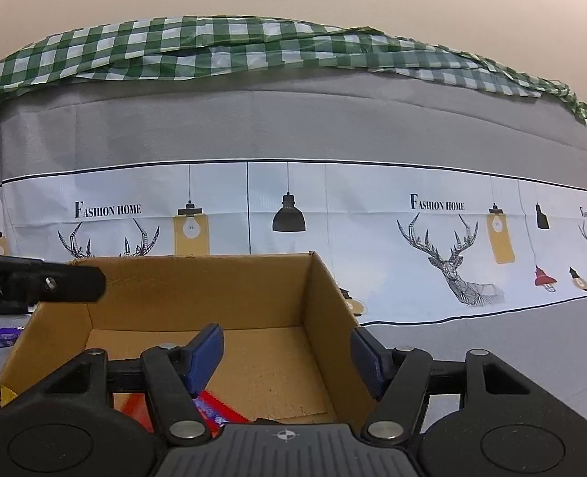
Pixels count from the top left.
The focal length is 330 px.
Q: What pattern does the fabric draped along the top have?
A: Green and white checks
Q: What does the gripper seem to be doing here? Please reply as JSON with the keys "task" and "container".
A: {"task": "reaching toward a box, perhaps to pick or place items", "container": "open cardboard box"}
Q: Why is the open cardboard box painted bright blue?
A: It isn't blue; it's brown.
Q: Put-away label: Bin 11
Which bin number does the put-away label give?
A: The label gives bin 11.
Q: camera to the deer-print cloth located at (448, 240) longer than camera to the green checked cloth located at (246, 46)?
A: yes
